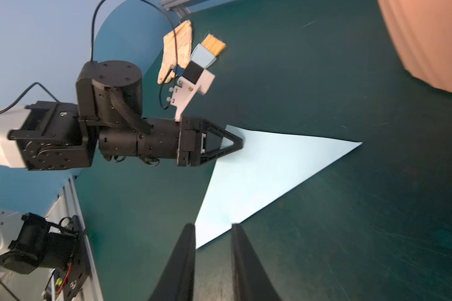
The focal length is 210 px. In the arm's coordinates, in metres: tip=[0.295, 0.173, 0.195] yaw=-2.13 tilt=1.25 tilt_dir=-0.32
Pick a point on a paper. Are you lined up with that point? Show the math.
Paper: at (261, 171)
Going straight down, the gripper lands at: (317, 283)
Error right in the picture ≈ -0.039 m
Error up in the picture ≈ 0.129 m
Picture right, in the arm's axes = (cos(yaw), sin(yaw)) = (cos(-2.13), sin(-2.13)) = (-0.531, -0.848)
Picture up, in the arm's axes = (-sin(yaw), cos(yaw)) = (0.848, -0.531)
Move = error right × picture right + error up × picture up = -0.039 × (-0.531, -0.848) + 0.129 × (0.848, -0.531) = (0.130, -0.035) m
New position = tip + move = (0.295, 0.173) + (0.130, -0.035) = (0.425, 0.138) m
Distance to move = √(0.130² + (-0.035)²) = 0.135 m
Lined up (within 0.02 m)? 0.135 ≥ 0.02, so no
